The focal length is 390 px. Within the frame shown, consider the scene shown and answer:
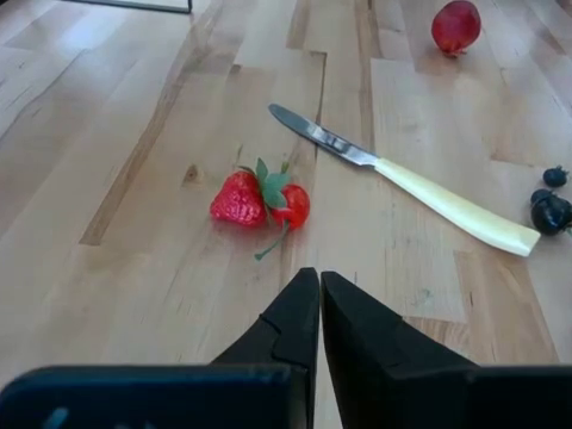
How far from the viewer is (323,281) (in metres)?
0.097

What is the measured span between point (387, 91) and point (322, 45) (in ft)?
0.316

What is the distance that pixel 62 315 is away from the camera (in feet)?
0.623

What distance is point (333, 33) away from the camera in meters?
0.420

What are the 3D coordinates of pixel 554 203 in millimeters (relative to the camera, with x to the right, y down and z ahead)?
(167, -7, 239)

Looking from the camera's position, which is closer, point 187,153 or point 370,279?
point 370,279

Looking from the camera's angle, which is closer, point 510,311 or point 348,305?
point 348,305

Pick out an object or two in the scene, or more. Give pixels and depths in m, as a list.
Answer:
- knife [412, 180]: 0.259 m

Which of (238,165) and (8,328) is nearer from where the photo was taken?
(8,328)

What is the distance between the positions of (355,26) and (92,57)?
280 mm

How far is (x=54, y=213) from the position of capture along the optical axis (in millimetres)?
232

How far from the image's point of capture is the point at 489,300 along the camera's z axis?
21.2 centimetres

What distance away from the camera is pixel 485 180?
27.8 centimetres

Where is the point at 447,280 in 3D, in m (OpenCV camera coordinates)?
(0.092, 0.038, 0.218)

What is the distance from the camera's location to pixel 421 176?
0.854 feet

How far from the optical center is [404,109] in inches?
13.11

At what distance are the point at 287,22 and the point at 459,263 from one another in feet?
1.104

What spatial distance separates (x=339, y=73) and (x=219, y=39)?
0.130m
